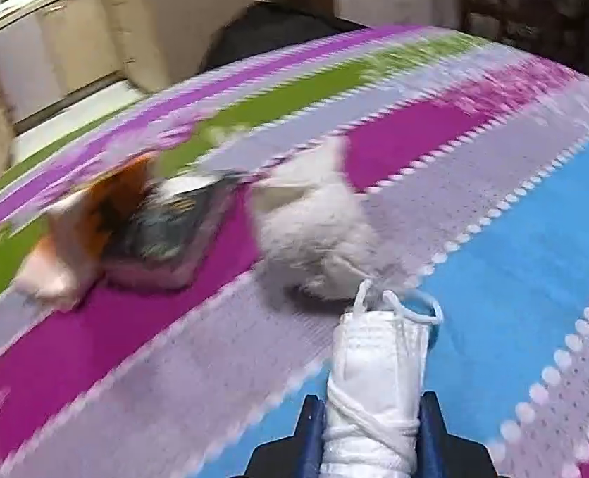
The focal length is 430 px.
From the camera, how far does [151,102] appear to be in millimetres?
377

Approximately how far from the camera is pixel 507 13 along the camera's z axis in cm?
118.7

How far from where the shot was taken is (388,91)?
0.300 meters

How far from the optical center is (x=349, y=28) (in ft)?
4.307

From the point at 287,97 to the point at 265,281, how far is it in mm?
192

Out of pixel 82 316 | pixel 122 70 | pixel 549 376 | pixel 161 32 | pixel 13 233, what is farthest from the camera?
pixel 122 70

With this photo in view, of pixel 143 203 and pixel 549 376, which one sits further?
pixel 143 203

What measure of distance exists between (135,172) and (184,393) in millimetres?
116

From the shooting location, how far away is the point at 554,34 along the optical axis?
1.089 m

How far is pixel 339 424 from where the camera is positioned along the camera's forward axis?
102 millimetres

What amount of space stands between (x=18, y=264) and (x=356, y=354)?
0.692 ft

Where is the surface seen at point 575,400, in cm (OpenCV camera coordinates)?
(8.5, 4.8, 10.5)

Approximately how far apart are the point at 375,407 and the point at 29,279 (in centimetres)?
18.4

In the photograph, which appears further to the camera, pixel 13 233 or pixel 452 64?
pixel 452 64

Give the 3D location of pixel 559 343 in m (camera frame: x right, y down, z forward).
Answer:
(0.087, 0.034, 0.121)

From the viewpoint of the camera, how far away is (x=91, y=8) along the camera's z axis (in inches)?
90.67

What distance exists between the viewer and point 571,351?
11.8cm

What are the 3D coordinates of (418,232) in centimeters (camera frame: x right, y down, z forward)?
(5.1, -0.3, 17.5)

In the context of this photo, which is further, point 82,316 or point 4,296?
point 4,296

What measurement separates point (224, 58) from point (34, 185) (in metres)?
1.108

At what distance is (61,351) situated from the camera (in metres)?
0.160

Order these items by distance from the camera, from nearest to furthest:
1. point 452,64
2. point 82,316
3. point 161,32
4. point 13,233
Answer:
point 82,316 < point 13,233 < point 452,64 < point 161,32

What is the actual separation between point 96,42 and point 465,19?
227.2 cm
